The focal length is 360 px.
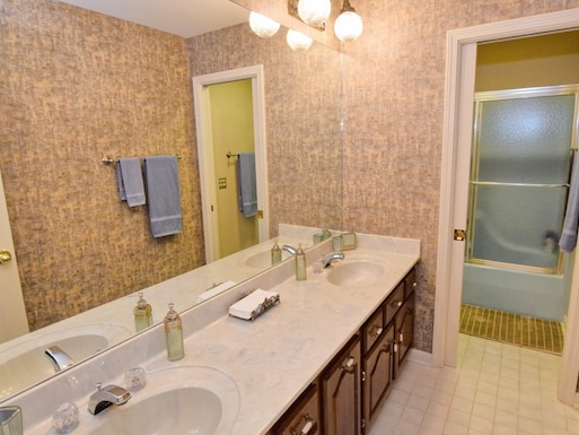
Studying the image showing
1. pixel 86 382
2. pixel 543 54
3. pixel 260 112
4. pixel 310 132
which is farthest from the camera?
pixel 543 54

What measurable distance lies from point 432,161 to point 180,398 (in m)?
1.81

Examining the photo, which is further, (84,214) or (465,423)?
(465,423)

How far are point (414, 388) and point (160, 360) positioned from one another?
1.65 metres

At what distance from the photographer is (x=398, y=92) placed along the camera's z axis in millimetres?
2167

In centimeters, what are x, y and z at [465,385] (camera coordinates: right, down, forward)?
(109, 104, 222)

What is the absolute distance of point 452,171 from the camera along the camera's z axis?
6.91ft

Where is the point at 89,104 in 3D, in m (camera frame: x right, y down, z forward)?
(-0.60, -0.34, 1.10)

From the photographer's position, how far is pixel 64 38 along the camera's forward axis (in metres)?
1.02

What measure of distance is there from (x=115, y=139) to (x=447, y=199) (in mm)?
1792

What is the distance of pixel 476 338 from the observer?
109 inches

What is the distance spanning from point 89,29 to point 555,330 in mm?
3529

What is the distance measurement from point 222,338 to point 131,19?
3.79ft

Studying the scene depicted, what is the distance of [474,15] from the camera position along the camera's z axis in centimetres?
190

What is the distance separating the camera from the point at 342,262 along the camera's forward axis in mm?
2250

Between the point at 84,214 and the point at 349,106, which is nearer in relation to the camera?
the point at 84,214

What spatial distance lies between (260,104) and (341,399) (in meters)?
1.42

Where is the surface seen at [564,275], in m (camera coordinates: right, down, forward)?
(2.27, 0.47, 2.93)

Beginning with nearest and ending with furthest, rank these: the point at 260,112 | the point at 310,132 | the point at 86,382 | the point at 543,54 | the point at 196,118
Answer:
1. the point at 86,382
2. the point at 196,118
3. the point at 260,112
4. the point at 310,132
5. the point at 543,54

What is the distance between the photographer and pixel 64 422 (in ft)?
3.09

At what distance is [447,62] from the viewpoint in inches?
78.7

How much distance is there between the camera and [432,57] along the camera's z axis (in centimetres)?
204

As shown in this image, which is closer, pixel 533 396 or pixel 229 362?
pixel 229 362
